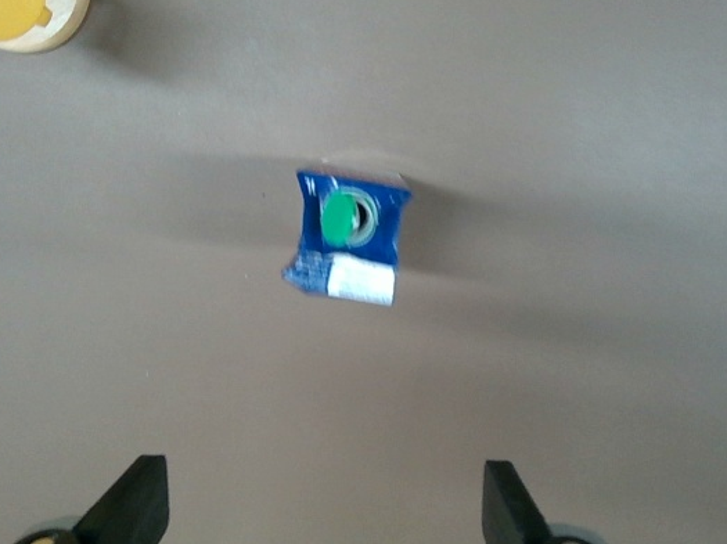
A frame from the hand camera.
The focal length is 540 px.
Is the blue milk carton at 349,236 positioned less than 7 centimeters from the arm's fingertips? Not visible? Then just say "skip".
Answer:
no
